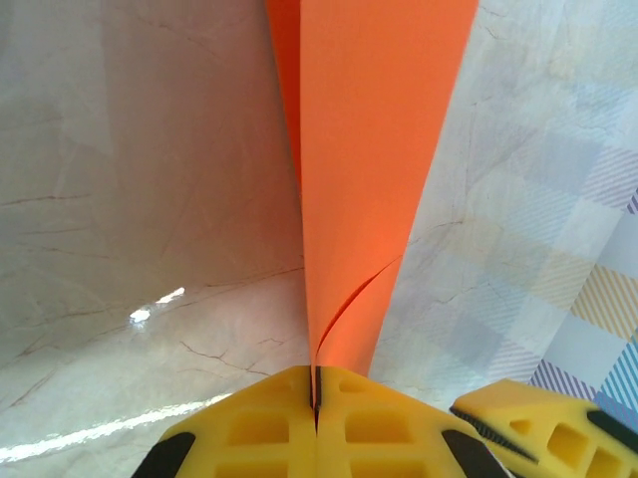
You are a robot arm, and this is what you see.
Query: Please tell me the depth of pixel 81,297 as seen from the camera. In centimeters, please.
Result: 8.0 cm.
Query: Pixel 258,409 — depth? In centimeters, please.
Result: 7.0 cm.
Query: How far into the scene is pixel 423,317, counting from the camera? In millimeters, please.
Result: 205 mm.
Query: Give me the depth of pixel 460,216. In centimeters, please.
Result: 18.5 cm.
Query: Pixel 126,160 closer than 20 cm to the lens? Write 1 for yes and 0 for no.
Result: 1
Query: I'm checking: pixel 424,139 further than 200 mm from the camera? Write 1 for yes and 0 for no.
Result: 0
